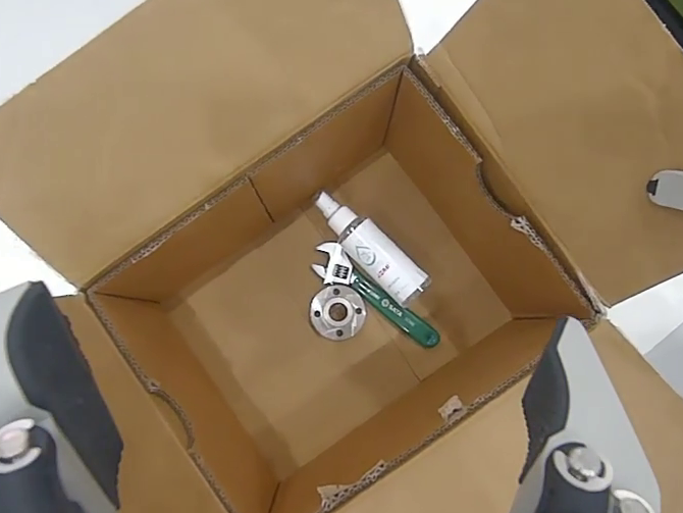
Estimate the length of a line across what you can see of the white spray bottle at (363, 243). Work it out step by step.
Actual span ≈ 14.5 cm
Endpoints: (317, 198), (417, 295)
Apparent span = √((417 - 317)² + (295 - 198)²) = 139 px
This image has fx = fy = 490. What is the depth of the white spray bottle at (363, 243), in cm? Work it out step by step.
Distance = focal length · actual span / apparent span = 490 · 14.5 / 139 = 51.1 cm
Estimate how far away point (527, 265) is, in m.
0.412
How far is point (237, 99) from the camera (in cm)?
33.5
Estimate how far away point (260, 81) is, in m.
0.334
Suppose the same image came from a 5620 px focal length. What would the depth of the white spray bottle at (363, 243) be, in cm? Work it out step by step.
Distance = focal length · actual span / apparent span = 5620 · 14.5 / 139 = 586.3 cm
